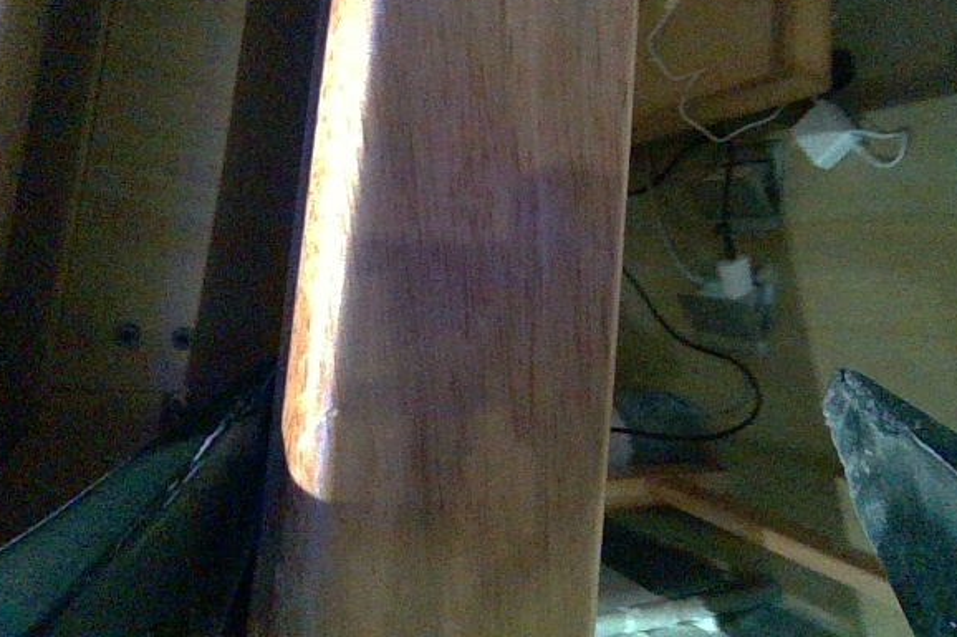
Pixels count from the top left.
(1) From the wrist camera's point of view, how high or low is the board at [472, 224] relative to the gripper's aim?
A) 3cm down B) 3cm up
Solution: B
(2) Determine whether the board at [472, 224] is positioned to the right of the gripper in the frame.
A) No B) Yes
Solution: A
